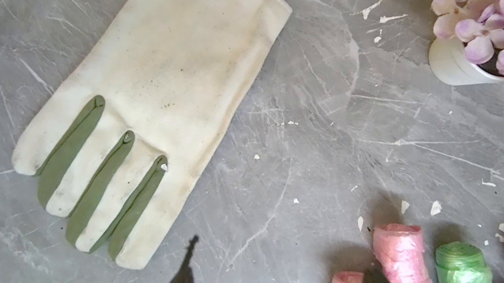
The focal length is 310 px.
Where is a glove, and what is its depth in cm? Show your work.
Pixel: (154, 71)
Opposite edges: (83, 59), (217, 147)
Span in pixels = √((217 − 83)² + (147 − 59)²) = 160 px
Physical span ≈ 13.4 cm
Distance from the camera = focal length × physical span / span in pixels = 310 × 13.4 / 160 = 26.0 cm
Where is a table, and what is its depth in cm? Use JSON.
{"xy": [309, 129], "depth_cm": 28.4}
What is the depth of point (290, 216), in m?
0.271
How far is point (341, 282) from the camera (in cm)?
24.2
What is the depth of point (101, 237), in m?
0.245
